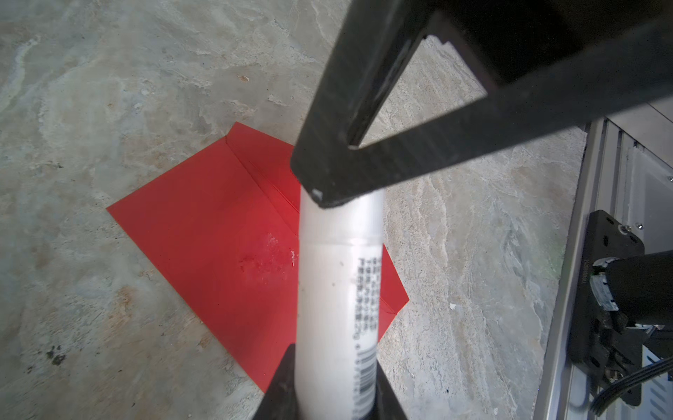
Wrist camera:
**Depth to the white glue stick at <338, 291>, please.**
It's about 0.063 m away.

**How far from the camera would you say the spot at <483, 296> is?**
That's 0.235 m.

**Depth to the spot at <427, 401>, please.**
Depth: 0.191 m.

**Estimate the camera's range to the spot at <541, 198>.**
It's 0.304 m away.

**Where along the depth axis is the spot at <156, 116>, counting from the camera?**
The depth is 0.218 m.

